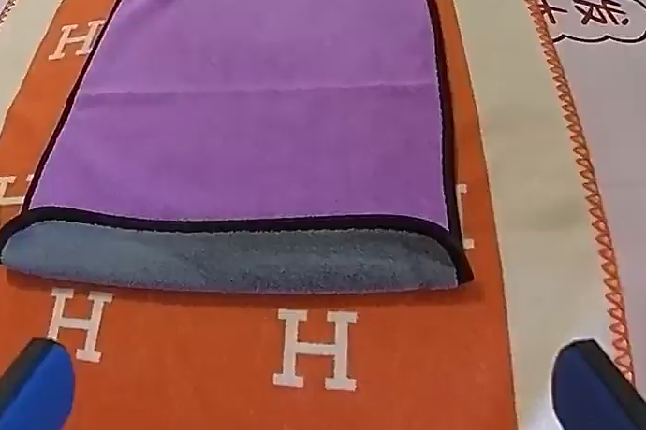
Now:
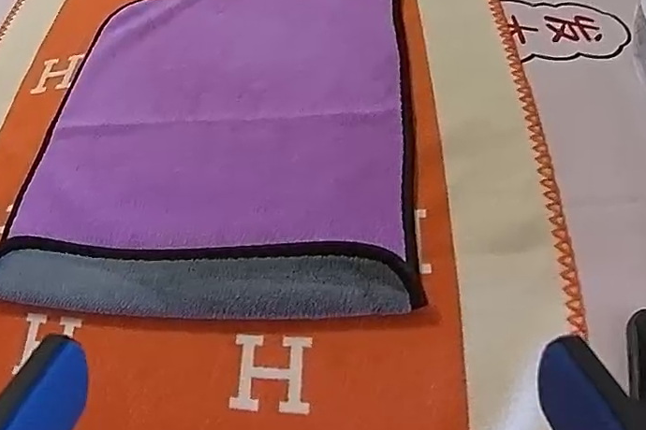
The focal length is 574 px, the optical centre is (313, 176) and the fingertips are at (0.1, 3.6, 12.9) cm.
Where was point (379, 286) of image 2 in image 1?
[427, 261]
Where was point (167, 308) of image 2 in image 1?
[206, 283]
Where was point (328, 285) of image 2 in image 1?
[375, 259]
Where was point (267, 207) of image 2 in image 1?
[305, 180]
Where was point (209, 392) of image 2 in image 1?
[252, 368]
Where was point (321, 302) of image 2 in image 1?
[369, 276]
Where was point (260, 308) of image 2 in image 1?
[306, 282]
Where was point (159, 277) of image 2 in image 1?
[197, 250]
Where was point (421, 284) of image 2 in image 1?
[466, 259]
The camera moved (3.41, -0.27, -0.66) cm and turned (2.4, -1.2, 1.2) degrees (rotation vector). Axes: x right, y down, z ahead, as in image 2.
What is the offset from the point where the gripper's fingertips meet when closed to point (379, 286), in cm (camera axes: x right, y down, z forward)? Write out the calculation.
Match in image 1: (427, 261)
Lens distortion: small
Without the rotation = (427, 261) rotated by (-2.4, 1.2, -1.2) degrees = (442, 284)
Parallax in x = 442 - 379 = 63 px
Pixels from centre = 442 - 313 = 129 px
Depth = (focal length × move right - pixels from centre × move ahead) / parallax = (574 × 3.41 - 129 × (-0.66)) / 63 = (1957.34 - (-85.14)) / 63 = 2042.48 / 63 = 32.4 cm
Right of the camera = (x - centre x) × depth / focal length = (379 - 313) × 32.4 / 574 = 3.7 cm
Down from the camera = (y - centre y) × depth / focal length = (286 - 176) × 32.4 / 574 = 6.2 cm
Offset = (right, down, depth) - fingertips = (3.7, 6.2, 32.4) - (0.1, 3.6, 12.9) = (3.6, 2.6, 19.5) cm
Between the fingers? no
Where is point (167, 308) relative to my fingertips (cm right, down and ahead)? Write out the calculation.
Match in image 1: (206, 283)
Lens distortion: too large to triangulate
Depth by eye ≈ 33.0 cm
Right of the camera ≈ -8.8 cm
Down from the camera ≈ 8.0 cm
Offset = (right, down, depth) - fingertips = (-8.8, 8.0, 33.0) - (0.1, 3.6, 12.9) = (-8.9, 4.4, 20.1) cm
Between the fingers? no
